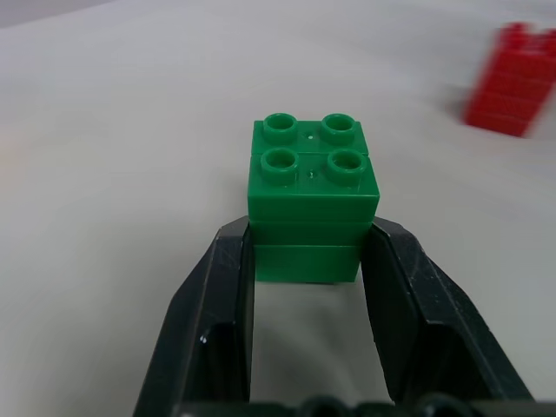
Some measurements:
So how far away from us is the green cube at [312, 195] in this picture in inches? Just the number. Answer: 3.2
Next, the distance between point [285, 354] and the green cube at [312, 195]. Measure in inches. Just the number. Answer: 1.7
What's the camera depth reading for point [333, 222] in inches? Just the number. Answer: 3.5
how about point [385, 222], is it farther than 3 inches from the camera Answer: yes
